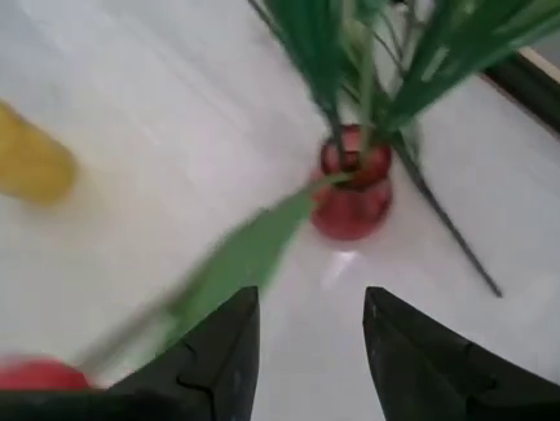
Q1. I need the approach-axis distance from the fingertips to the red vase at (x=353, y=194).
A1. ~177 millimeters

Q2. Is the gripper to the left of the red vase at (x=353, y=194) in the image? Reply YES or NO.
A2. YES

